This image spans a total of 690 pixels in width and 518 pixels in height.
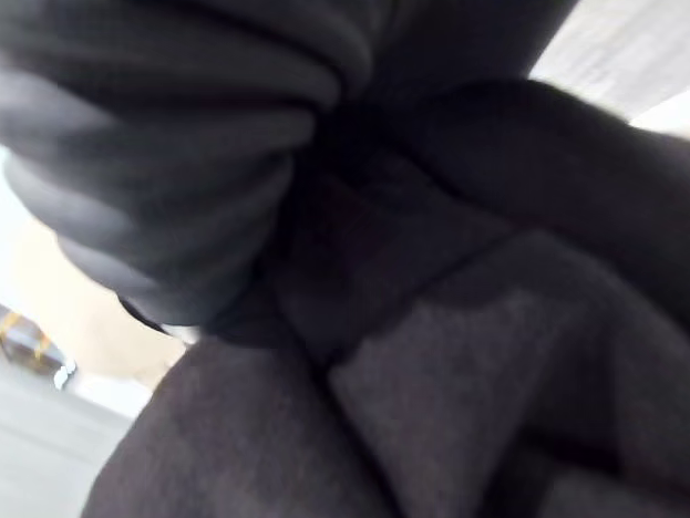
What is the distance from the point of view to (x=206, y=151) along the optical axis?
6.7 cm

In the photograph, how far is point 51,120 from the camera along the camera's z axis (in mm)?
71

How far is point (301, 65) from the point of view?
0.067 metres

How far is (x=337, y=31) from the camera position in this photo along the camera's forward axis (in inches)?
2.49

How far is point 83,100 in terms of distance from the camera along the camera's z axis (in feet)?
0.231

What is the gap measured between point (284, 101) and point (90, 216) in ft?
0.152

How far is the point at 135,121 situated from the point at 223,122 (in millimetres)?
15

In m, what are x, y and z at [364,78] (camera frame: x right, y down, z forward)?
(0.004, -0.040, 0.081)

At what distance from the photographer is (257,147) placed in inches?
2.85

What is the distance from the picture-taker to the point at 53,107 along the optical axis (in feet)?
0.229

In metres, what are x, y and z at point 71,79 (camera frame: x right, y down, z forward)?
(-0.054, -0.035, 0.067)

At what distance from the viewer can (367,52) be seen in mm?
72

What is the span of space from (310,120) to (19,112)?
0.060 m

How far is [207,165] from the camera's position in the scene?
0.226ft

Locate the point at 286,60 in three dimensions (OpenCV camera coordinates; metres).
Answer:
(-0.010, -0.035, 0.063)

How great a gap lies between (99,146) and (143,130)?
0.010 m
